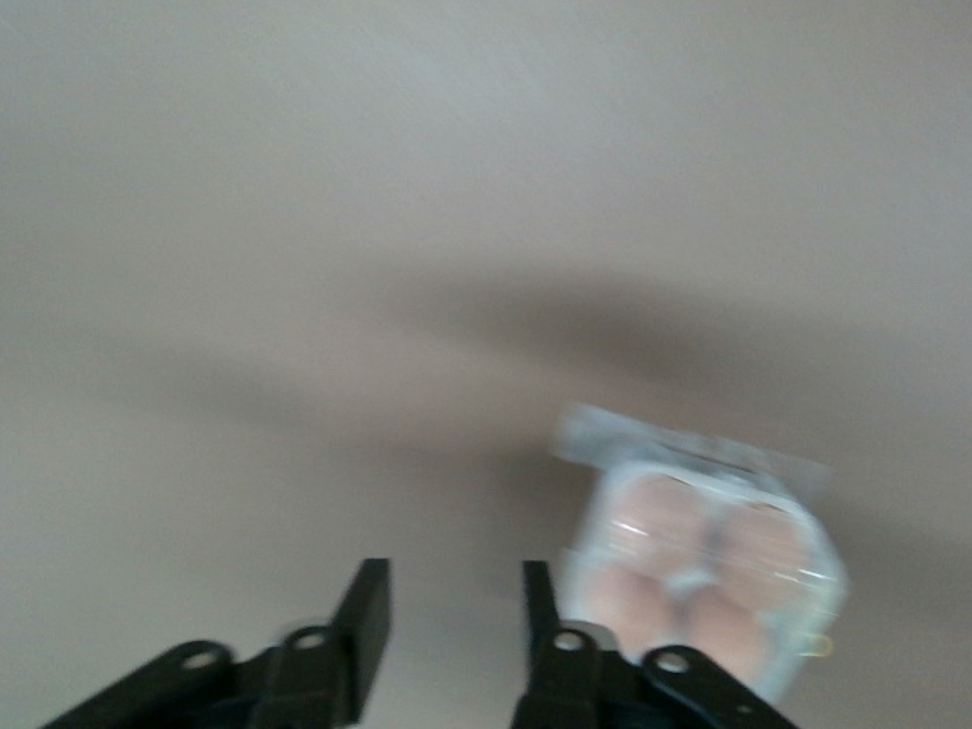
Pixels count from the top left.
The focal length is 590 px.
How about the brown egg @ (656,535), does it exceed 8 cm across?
no
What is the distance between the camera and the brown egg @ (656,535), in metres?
approx. 0.267 m
